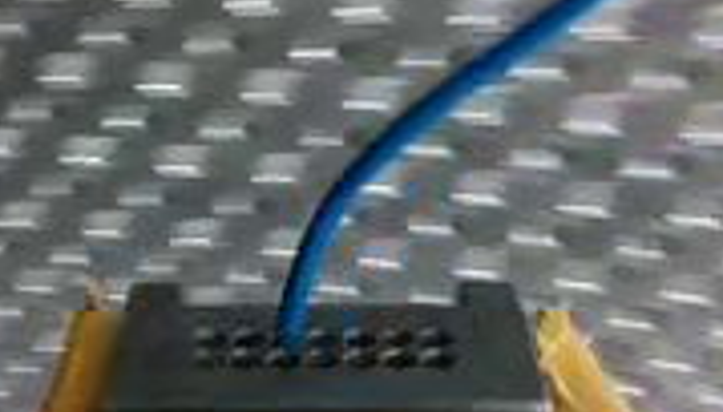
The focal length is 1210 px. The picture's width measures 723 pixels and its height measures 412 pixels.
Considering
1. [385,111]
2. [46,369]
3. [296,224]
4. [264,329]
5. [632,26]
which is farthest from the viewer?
[46,369]

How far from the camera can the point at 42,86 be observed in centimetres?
23.8

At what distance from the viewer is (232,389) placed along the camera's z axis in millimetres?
111

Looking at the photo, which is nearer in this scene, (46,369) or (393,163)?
(393,163)

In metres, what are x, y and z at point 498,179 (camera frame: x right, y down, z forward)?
(0.026, -0.005, 0.235)

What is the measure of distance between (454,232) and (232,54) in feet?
0.191

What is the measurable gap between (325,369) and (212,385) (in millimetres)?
11

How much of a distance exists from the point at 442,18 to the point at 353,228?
5.4 cm

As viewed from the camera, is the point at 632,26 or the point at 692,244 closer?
the point at 632,26

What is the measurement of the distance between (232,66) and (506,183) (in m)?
0.057

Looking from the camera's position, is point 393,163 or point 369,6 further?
point 393,163

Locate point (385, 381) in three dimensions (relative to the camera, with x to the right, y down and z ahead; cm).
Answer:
(0.2, 1.6, 11.2)

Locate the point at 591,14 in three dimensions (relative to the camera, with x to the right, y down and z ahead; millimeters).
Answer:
(39, -33, 208)

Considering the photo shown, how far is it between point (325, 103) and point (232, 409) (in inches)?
4.99

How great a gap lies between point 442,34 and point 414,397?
0.116 metres

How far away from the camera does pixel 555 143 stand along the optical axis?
227mm

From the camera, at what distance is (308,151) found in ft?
0.782

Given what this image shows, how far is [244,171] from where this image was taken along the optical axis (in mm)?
245

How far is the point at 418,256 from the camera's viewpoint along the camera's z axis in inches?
9.91

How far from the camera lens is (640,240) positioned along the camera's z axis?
240 mm

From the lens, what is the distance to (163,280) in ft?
0.883

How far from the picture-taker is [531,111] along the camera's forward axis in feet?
0.733

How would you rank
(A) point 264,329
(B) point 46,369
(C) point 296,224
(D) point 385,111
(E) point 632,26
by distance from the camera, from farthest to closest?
1. (B) point 46,369
2. (C) point 296,224
3. (D) point 385,111
4. (E) point 632,26
5. (A) point 264,329
